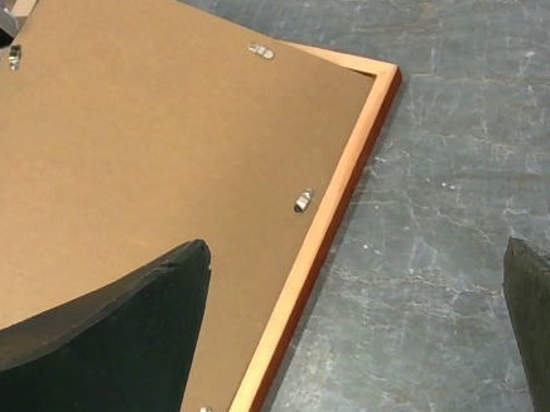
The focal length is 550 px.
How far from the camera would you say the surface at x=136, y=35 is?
48.2 centimeters
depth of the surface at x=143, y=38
48.1 centimeters
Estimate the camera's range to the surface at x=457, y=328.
37.0 centimeters
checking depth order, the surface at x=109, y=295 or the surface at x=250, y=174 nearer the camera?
the surface at x=109, y=295
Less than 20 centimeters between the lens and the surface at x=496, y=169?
no
